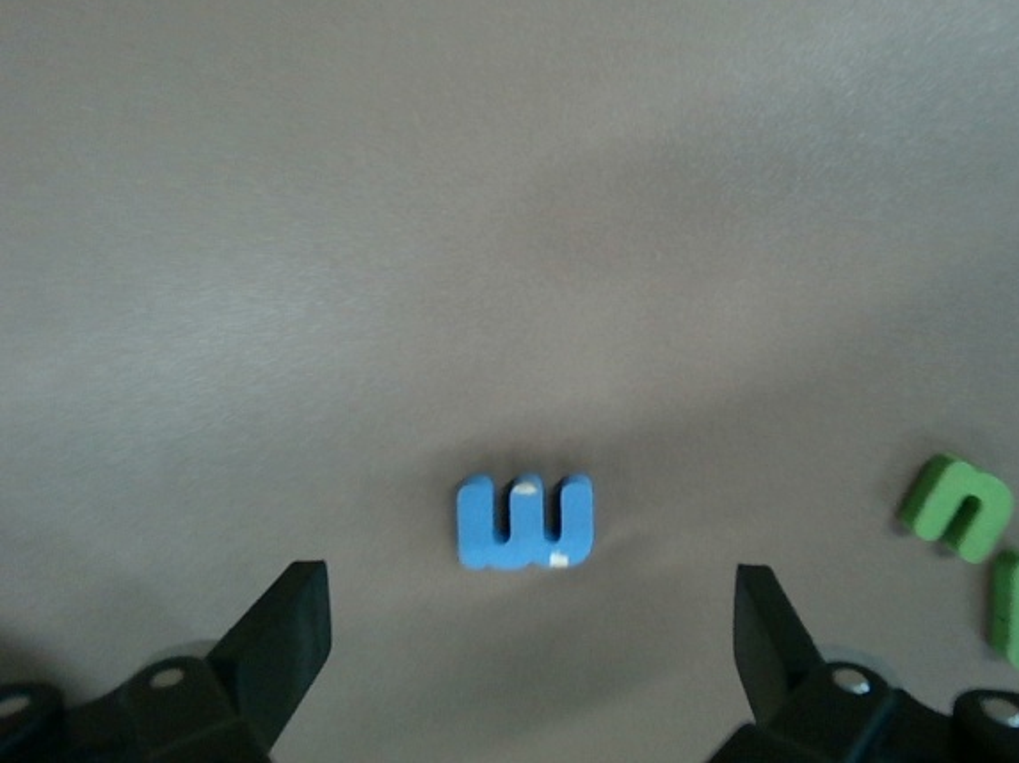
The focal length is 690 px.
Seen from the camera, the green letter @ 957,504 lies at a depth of 18.5 centimeters.
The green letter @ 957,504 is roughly 2.5 centimeters across.
